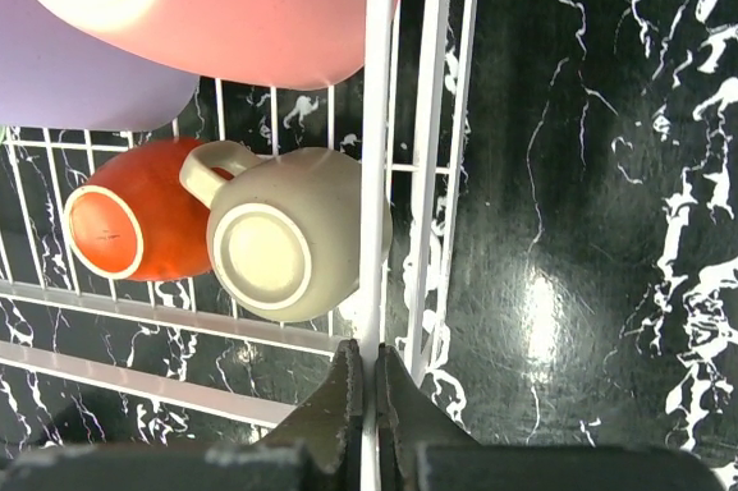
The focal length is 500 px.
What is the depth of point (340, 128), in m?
0.255
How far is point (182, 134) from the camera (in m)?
0.284
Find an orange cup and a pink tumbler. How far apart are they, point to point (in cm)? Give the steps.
Orange cup: pixel (133, 224), depth ≈ 20.9 cm
Pink tumbler: pixel (273, 32), depth ≈ 16.4 cm
Difference across the image ≈ 8.9 cm
Depth difference = 20.9 − 16.4 = 4.5 cm
Straight-line distance = √(difference across the image² + depth difference²) = √(8.9² + 4.5²) = 10.0 cm
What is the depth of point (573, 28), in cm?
21.0
